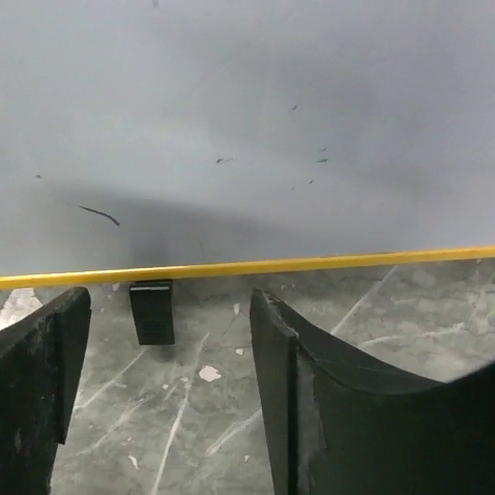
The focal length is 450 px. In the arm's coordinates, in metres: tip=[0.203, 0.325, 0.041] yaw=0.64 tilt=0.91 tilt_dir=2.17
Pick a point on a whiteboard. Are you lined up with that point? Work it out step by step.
Whiteboard: at (9, 137)
Where the gripper would land if lowered vertically: (170, 302)
Error right in the image ≈ -0.038 m
Error up in the image ≈ 0.043 m
Image right, in the arm's axes = (cos(yaw), sin(yaw)) = (cos(0.64), sin(0.64)) = (0.802, 0.597)
Image up, in the arm's axes = (-sin(yaw), cos(yaw)) = (-0.597, 0.802)
Move = error right * image right + error up * image up = -0.038 * (0.802, 0.597) + 0.043 * (-0.597, 0.802) = (-0.056, 0.012) m
Goal = tip + move = (0.203, 0.325) + (-0.056, 0.012) = (0.147, 0.337) m
Length of the move = sqrt((-0.056)^2 + 0.012^2) = 0.057 m
Lined up (within 0.02 m)? 0.057 >= 0.02, so no
